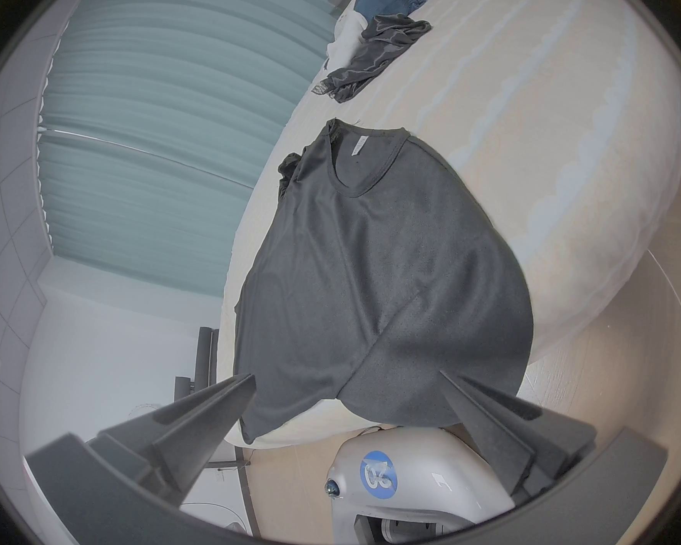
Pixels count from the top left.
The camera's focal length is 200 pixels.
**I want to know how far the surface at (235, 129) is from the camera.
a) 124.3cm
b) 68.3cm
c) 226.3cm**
a) 124.3cm

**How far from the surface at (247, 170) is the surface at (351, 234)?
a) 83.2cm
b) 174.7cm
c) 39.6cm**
b) 174.7cm

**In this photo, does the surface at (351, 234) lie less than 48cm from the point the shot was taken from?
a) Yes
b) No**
a) Yes

